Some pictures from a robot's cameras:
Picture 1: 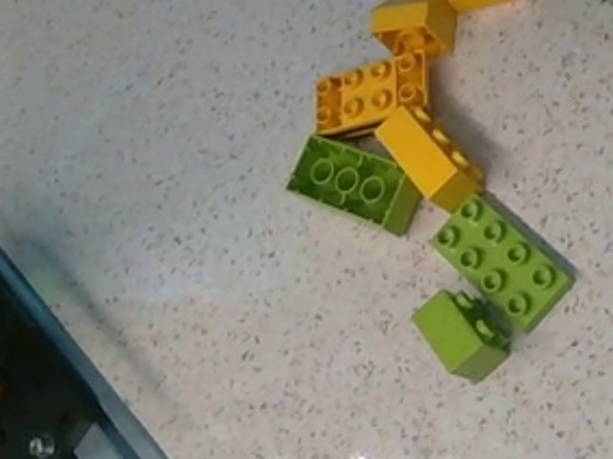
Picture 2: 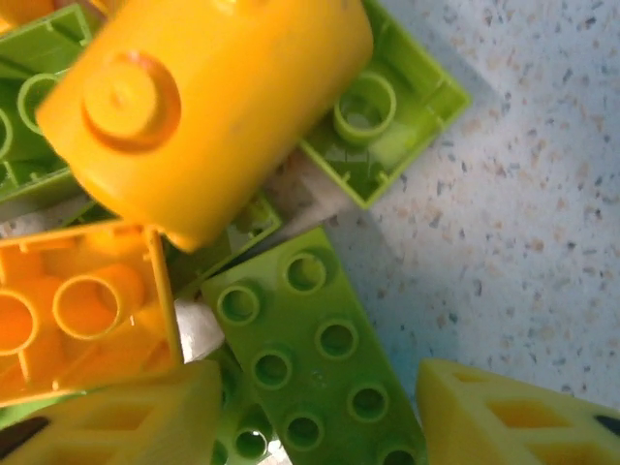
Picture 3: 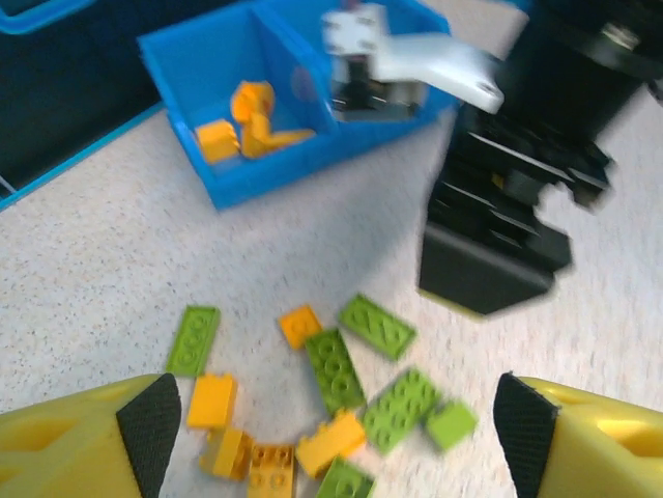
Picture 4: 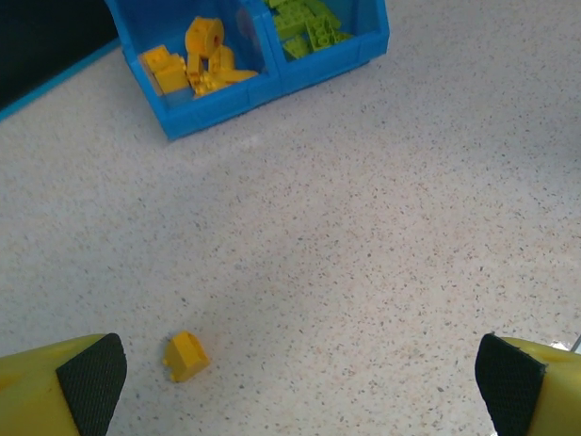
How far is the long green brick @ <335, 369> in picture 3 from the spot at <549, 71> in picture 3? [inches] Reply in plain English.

Straight line: 9.7 inches.

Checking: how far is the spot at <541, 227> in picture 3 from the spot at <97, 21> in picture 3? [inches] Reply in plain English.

Somewhere around 23.6 inches.

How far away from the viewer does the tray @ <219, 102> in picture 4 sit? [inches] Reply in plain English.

Around 17.1 inches.

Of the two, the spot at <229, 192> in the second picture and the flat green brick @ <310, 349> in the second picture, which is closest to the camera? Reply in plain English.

It's the spot at <229, 192> in the second picture.

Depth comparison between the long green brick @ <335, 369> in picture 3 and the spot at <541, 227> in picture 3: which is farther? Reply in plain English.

It would be the long green brick @ <335, 369> in picture 3.

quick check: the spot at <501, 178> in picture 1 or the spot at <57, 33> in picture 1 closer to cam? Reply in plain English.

The spot at <501, 178> in picture 1 is nearer.

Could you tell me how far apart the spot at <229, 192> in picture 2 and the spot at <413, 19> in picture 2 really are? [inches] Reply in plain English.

Straight line: 2.9 inches.

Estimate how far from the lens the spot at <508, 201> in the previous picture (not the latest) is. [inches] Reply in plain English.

Looks like 6.3 inches.

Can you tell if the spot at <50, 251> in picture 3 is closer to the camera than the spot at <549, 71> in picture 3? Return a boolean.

false

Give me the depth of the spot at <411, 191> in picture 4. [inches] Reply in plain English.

The camera is 16.1 inches from the spot at <411, 191> in picture 4.

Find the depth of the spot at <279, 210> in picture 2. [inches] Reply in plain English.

4.1 inches or so.

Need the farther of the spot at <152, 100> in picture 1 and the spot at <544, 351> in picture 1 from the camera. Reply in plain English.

The spot at <152, 100> in picture 1 is further.

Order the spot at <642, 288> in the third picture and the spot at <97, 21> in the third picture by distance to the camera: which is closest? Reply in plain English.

That would be the spot at <642, 288> in the third picture.

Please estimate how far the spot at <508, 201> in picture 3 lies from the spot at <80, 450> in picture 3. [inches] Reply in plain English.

About 6.1 inches, straight-line.

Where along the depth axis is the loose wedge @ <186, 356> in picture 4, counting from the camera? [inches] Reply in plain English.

12.6 inches or so.

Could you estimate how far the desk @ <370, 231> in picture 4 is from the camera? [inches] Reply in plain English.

15.4 inches.

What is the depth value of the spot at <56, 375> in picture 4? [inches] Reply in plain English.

I'd estimate 2.7 inches.

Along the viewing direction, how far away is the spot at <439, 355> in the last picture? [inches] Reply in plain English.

It's 12.9 inches away.

